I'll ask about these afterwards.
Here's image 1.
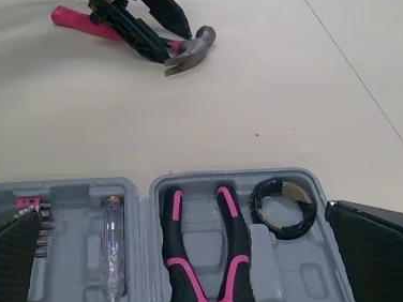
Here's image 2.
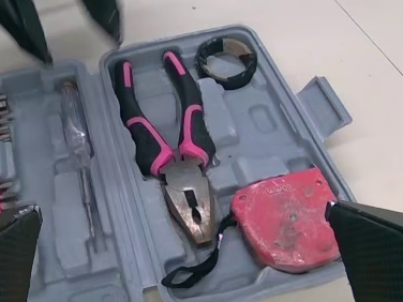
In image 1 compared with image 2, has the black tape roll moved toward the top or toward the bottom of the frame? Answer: toward the bottom
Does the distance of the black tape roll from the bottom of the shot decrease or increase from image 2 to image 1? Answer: decrease
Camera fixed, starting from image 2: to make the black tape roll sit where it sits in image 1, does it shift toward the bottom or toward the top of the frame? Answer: toward the bottom
